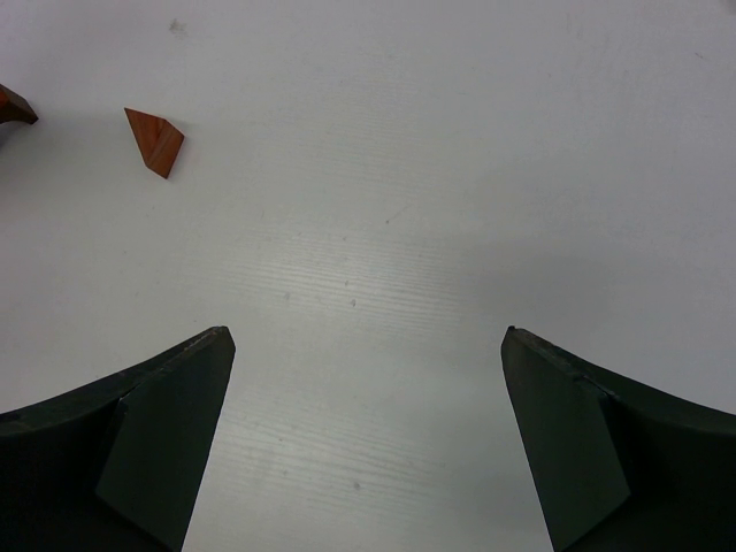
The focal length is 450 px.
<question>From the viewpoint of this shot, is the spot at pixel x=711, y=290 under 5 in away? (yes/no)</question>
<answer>No</answer>
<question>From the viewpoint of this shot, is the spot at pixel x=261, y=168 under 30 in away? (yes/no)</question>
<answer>Yes</answer>
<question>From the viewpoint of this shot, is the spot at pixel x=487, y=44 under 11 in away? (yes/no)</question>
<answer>No</answer>
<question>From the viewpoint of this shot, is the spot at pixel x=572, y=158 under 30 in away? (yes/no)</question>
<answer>Yes</answer>
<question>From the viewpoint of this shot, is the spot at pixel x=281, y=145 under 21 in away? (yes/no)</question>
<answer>Yes</answer>
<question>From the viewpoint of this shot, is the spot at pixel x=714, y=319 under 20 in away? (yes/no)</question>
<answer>Yes</answer>
